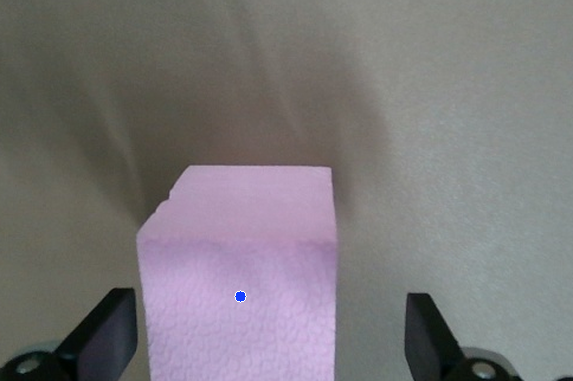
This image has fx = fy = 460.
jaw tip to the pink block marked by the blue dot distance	1.5 in
